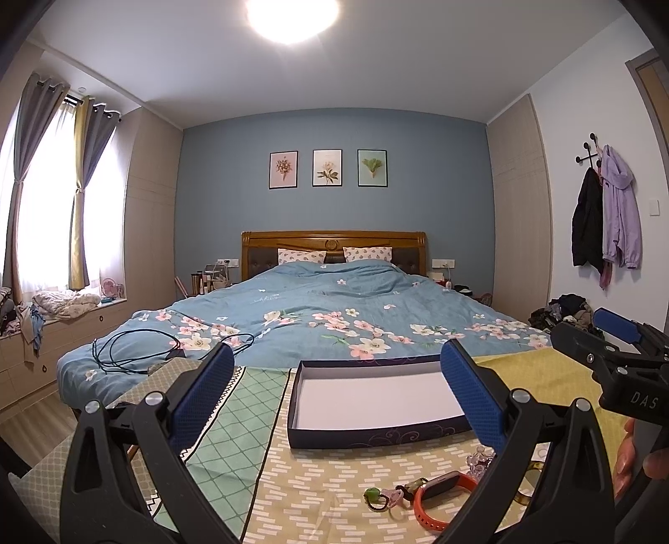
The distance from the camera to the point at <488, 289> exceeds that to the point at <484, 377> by 2.44 meters.
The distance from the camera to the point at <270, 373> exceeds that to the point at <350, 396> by 0.07 meters.
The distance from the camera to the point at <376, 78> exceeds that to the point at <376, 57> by 0.32 meters.
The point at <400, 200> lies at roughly 2.47 meters from the camera.
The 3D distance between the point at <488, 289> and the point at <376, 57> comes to 2.56 meters.
